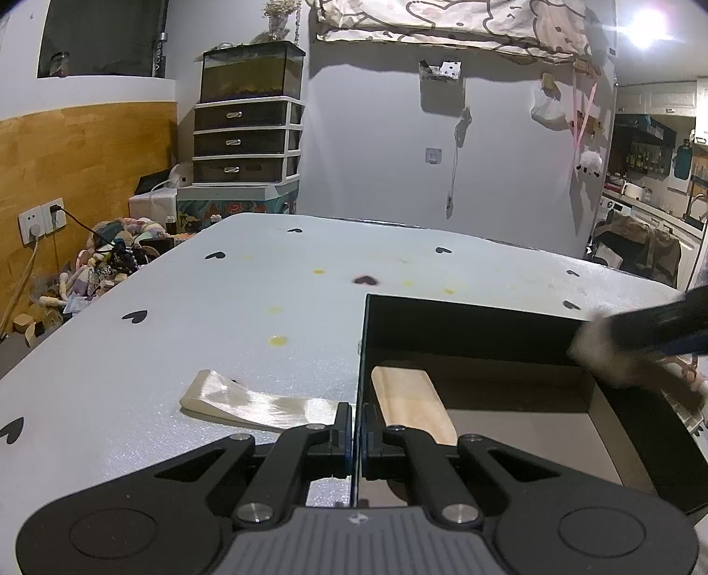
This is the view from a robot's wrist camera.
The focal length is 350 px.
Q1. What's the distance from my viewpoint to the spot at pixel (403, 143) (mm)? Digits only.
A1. 1123

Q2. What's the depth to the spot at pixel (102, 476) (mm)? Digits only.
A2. 136

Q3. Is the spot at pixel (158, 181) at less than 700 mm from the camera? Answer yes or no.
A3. No

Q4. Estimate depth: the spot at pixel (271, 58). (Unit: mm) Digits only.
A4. 884

